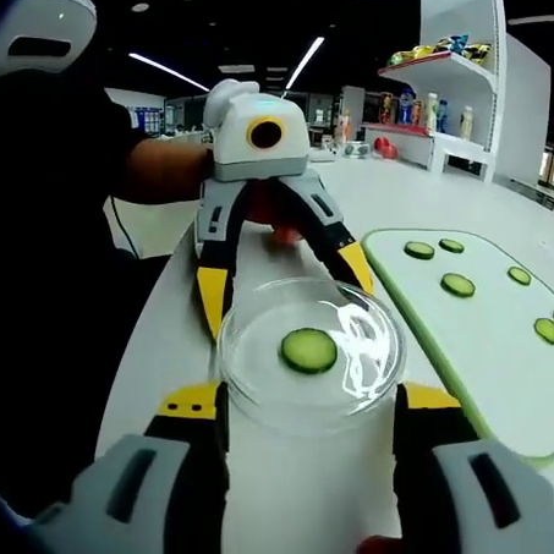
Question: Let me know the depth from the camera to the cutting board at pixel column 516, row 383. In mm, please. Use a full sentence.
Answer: The cutting board at pixel column 516, row 383 is at a depth of 113 millimeters.

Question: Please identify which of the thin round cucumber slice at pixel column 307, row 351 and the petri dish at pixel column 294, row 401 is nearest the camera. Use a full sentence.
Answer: For the thin round cucumber slice at pixel column 307, row 351 versus the petri dish at pixel column 294, row 401, closer to the camera is the petri dish.

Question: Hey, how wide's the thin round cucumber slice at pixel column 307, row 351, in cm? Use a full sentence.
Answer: The physical width of the thin round cucumber slice at pixel column 307, row 351 comes out to 3.2 centimeters.

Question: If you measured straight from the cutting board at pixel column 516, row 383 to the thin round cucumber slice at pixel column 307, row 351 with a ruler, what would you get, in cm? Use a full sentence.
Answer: Taking depth into account, the cutting board at pixel column 516, row 383 and the thin round cucumber slice at pixel column 307, row 351 are 13.8 centimeters apart.

